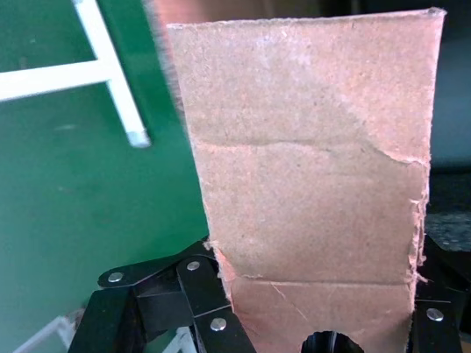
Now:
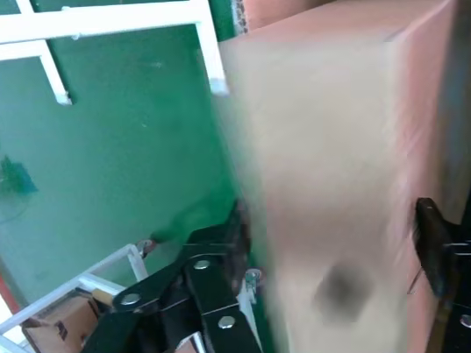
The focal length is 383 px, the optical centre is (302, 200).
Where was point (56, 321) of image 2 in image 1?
out of view
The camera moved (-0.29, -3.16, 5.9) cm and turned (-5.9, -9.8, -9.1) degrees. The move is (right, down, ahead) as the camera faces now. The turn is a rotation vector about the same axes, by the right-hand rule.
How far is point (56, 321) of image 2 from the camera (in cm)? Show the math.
Same point in image 1: out of view, so can't triangulate
Depth ≈ 173.1 cm
